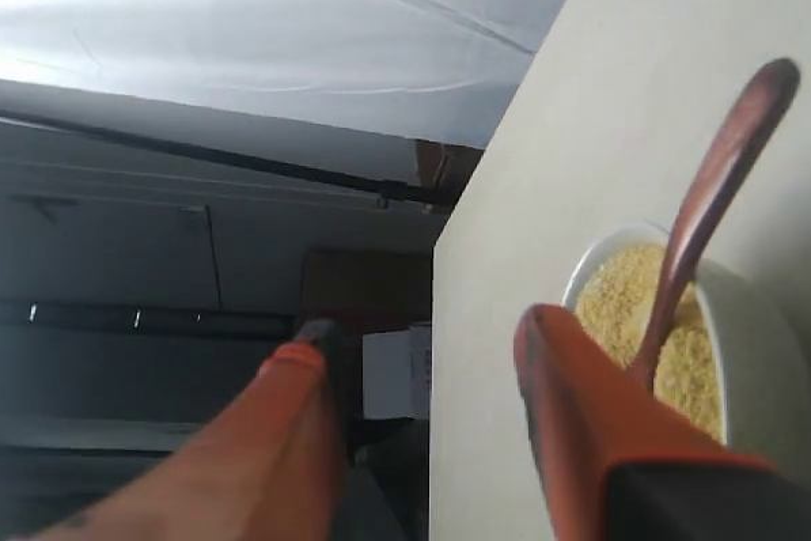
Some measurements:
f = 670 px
TCP lateral offset to the grain at 614,302	71 millimeters to the right
fingertip offset to the spoon at 750,123	76 millimeters to the right; 32 millimeters up; 55 millimeters forward
finger alignment to the bowl at 772,422	94 millimeters to the right; 52 millimeters down
